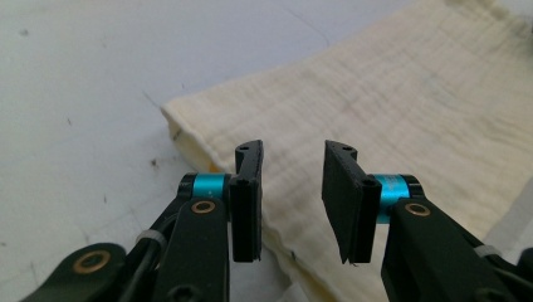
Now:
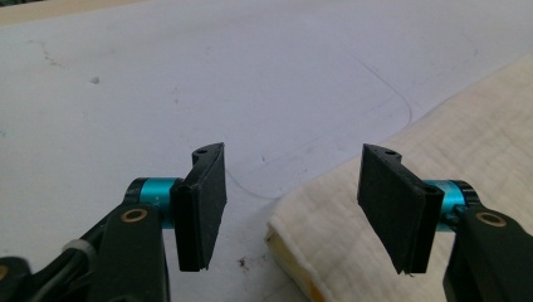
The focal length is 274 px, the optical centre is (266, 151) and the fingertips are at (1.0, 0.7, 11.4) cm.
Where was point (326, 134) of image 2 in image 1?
[244, 64]
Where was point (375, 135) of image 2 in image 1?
[290, 62]
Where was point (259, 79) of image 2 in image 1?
[186, 26]
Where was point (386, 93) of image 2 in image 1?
[307, 32]
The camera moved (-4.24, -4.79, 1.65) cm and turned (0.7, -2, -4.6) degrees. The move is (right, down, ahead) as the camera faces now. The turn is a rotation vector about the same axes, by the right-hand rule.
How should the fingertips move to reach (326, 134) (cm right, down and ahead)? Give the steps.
Match in image 1: (244, 64)
Lens distortion: small
With the camera's turn undone = (244, 64) rotated by (-0.7, 2, 4.6) degrees = (261, 67)
Parallax in y = 67 - 134 = -67 px
Pixels from centre = 67 - 151 = -84 px
Depth = (focal length × move down - pixels from centre × move ahead) / parallax = (274 × (-4.79) - (-84) × 1.65) / (-67) = (-1312.46 - (-138.6)) / (-67) = -1173.86 / (-67) = 17.5 cm
Right of the camera = (x - centre x) × depth / focal length = (326 - 266) × 17.5 / 274 = 3.8 cm
Down from the camera = (y - centre y) × depth / focal length = (134 - 151) × 17.5 / 274 = -1.1 cm
From the fingertips = (right, down, depth) - fingertips = (3.8, -1.1, 17.5) - (1.0, 0.7, 11.4) = (2.8, -1.8, 6.1) cm
Between the fingers? no
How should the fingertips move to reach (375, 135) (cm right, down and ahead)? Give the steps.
Match in image 1: (290, 62)
Lens distortion: small
With the camera's turn undone = (290, 62) rotated by (-0.7, 2, 4.6) degrees = (306, 68)
Parallax in x = 306 - 375 = -69 px
Pixels from centre = 306 - 266 = 40 px
Depth = (focal length × move right - pixels from centre × move ahead) / parallax = (274 × (-4.24) - 40 × 1.65) / (-69) = (-1161.76 - 66) / (-69) = -1227.76 / (-69) = 17.8 cm
Right of the camera = (x - centre x) × depth / focal length = (375 - 266) × 17.8 / 274 = 7.1 cm
Down from the camera = (y - centre y) × depth / focal length = (135 - 151) × 17.8 / 274 = -1.0 cm
From the fingertips = (right, down, depth) - fingertips = (7.1, -1.0, 17.8) - (1.0, 0.7, 11.4) = (6.1, -1.7, 6.4) cm
Between the fingers? no
